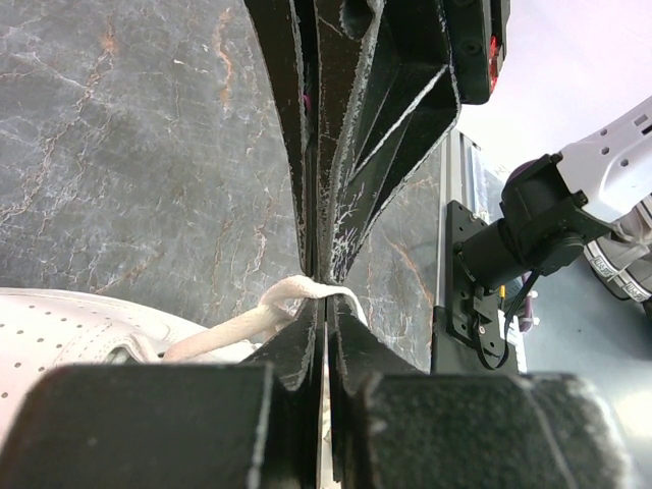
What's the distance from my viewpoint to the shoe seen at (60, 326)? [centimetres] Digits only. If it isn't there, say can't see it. 15.7
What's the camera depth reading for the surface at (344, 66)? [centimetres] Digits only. 10.2
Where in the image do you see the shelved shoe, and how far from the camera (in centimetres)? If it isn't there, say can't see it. can't see it
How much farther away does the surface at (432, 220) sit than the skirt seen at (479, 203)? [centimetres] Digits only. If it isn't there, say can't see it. can't see it
